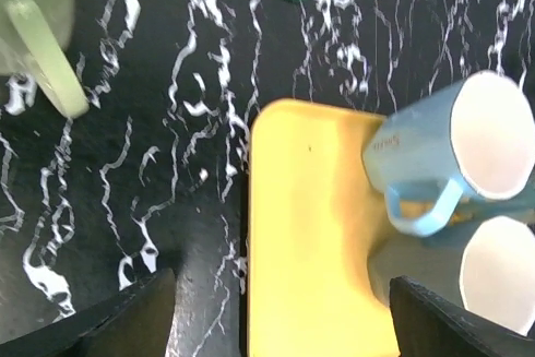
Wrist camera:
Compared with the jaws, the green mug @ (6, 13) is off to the left.
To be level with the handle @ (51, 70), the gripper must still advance 12.0 cm.
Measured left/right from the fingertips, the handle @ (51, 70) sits 12.1 cm to the left.
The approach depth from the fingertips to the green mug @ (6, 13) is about 11.7 cm.
